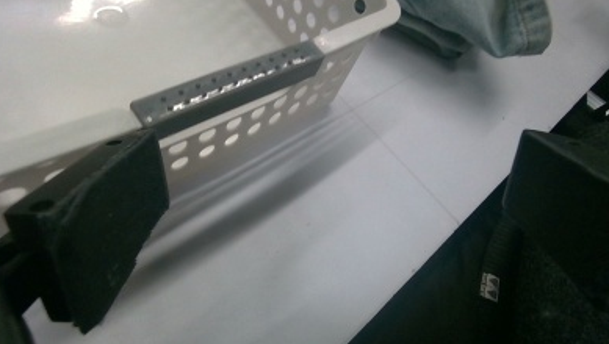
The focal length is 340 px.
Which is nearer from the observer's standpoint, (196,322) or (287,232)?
(196,322)

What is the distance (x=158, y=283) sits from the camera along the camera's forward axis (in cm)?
16.1

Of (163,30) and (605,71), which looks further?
(605,71)

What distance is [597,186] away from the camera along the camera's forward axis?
0.064m

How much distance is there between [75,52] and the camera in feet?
0.698

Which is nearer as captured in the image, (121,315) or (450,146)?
(121,315)

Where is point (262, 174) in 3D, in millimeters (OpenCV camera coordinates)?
(-25, 1, 202)

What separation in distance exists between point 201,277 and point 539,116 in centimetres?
30.5

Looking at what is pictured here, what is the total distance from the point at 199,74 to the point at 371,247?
0.157 m

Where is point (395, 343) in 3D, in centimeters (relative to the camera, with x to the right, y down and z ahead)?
(4.6, 8.8, 17.2)

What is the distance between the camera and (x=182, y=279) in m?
0.164

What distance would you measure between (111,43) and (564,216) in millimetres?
254

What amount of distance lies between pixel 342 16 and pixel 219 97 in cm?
11.7

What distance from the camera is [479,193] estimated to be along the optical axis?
234mm

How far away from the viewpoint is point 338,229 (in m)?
0.196

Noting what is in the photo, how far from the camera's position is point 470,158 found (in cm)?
24.8

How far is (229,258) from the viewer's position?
0.174 metres

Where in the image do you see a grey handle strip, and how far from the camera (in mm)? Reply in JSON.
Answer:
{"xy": [227, 86], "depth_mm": 121}
